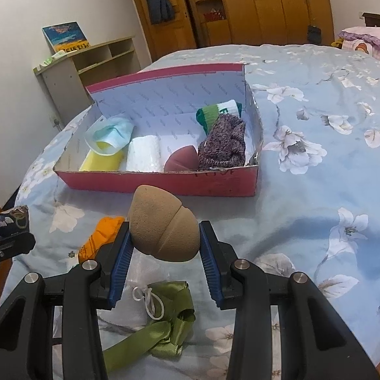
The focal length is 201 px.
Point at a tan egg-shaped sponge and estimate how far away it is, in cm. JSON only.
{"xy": [164, 225], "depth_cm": 10.3}
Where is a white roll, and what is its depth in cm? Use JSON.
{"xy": [144, 153], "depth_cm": 27.0}
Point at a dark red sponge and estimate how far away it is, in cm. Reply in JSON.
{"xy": [182, 160], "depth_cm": 21.4}
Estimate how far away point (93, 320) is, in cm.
4.9
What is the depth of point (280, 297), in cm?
5.8
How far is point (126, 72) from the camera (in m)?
2.15
